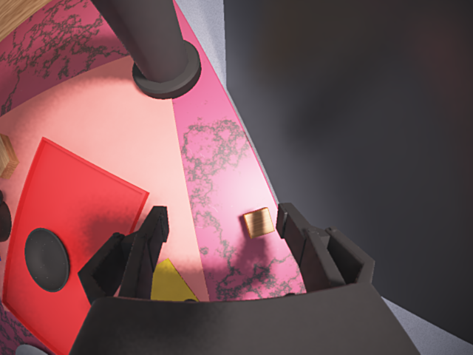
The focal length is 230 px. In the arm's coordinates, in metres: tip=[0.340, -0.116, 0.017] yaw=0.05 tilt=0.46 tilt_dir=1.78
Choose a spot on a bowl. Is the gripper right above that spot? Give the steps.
Bowl: pixel (46, 259)
Spot straight below the gripper: (224, 214)
Gap right in the picture ≈ -0.248 m
Gap up in the picture ≈ -0.071 m
Picture right, in the arm's axes = (cos(yaw), sin(yaw)) = (cos(0.05), sin(0.05)) = (0.999, 0.050)
Picture up, in the arm's axes = (-sin(yaw), cos(yaw)) = (-0.050, 0.999)
Move = gap right × picture right + gap up × picture up = -0.248 × (0.999, 0.050) + (-0.071) × (-0.050, 0.999) = (-0.244, -0.083) m
Goal = tip + move = (0.340, -0.116) + (-0.244, -0.083) = (0.096, -0.199) m
Length of the move = √((-0.244)² + (-0.083)²) = 0.258 m
Lined up (within 0.02 m)? 0.258 ≥ 0.02, so no
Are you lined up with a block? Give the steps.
Block: pixel (259, 222)
Spot straight below the gripper: (224, 214)
Gap right in the picture ≈ 0.035 m
Gap up in the picture ≈ -0.009 m
Picture right, in the arm's axes = (cos(yaw), sin(yaw)) = (cos(0.05), sin(0.05)) = (0.999, 0.050)
Picture up, in the arm's axes = (-sin(yaw), cos(yaw)) = (-0.050, 0.999)
Move = gap right × picture right + gap up × picture up = 0.035 × (0.999, 0.050) + (-0.009) × (-0.050, 0.999) = (0.035, -0.007) m
Goal = tip + move = (0.340, -0.116) + (0.035, -0.007) = (0.375, -0.123) m
Length of the move = √(0.035² + (-0.007)²) = 0.036 m
Lined up (within 0.02 m)? 0.036 ≥ 0.02, so no
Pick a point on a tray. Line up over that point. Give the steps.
Tray: pixel (82, 227)
Spot straight below the gripper: (224, 214)
Gap right in the picture ≈ -0.180 m
Gap up in the picture ≈ -0.019 m
Picture right, in the arm's axes = (cos(yaw), sin(yaw)) = (cos(0.05), sin(0.05)) = (0.999, 0.050)
Picture up, in the arm's axes = (-sin(yaw), cos(yaw)) = (-0.050, 0.999)
Move = gap right × picture right + gap up × picture up = -0.180 × (0.999, 0.050) + (-0.019) × (-0.050, 0.999) = (-0.179, -0.028) m
Goal = tip + move = (0.340, -0.116) + (-0.179, -0.028) = (0.161, -0.144) m
Length of the move = √((-0.179)² + (-0.028)²) = 0.181 m
Lined up before moving (within 0.02 m)? 0.181 ≥ 0.02, so no
